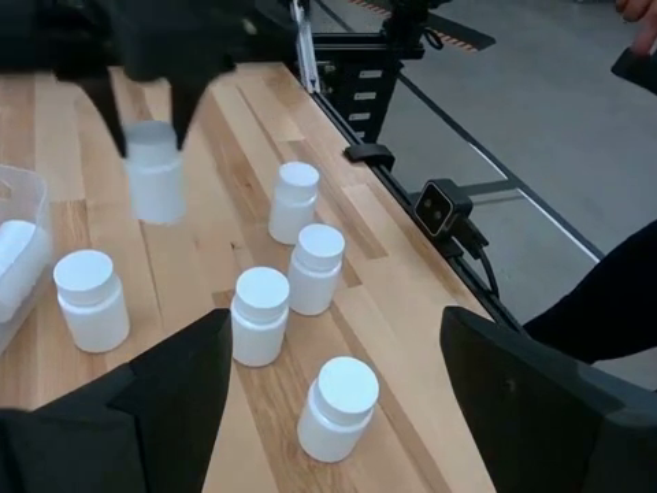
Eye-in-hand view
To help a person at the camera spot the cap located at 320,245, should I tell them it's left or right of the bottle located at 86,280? Right
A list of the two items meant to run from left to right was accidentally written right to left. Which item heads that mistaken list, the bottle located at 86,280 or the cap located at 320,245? The cap
